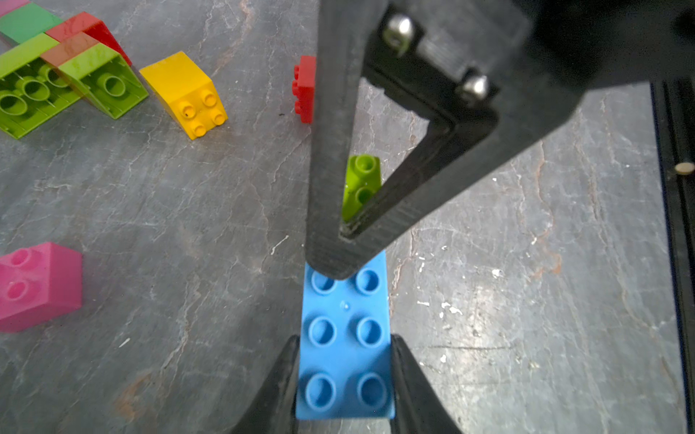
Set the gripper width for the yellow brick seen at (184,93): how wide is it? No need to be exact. Approximately 3 cm.
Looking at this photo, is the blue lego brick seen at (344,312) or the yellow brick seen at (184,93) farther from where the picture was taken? The yellow brick.
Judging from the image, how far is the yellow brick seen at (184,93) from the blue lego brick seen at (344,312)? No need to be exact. Approximately 17 cm.
